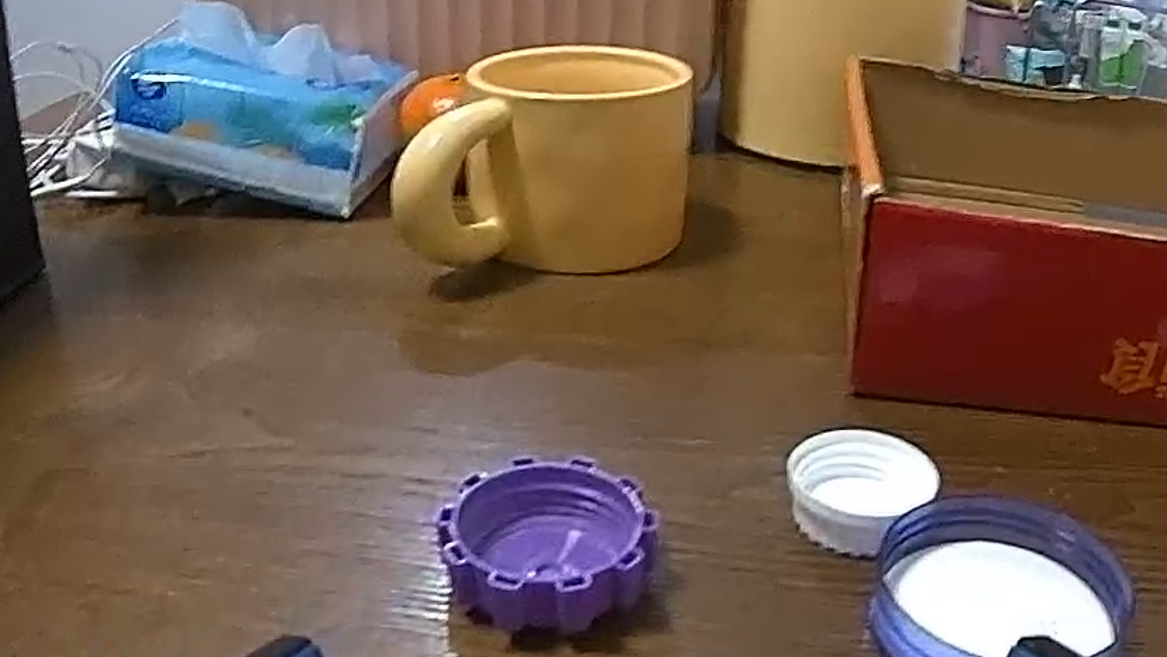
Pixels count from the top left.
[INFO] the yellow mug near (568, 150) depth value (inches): 16.2
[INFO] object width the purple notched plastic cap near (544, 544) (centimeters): 5.3
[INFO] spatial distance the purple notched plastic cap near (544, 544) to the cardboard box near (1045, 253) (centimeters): 18.1
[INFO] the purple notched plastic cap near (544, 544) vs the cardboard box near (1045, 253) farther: cardboard box
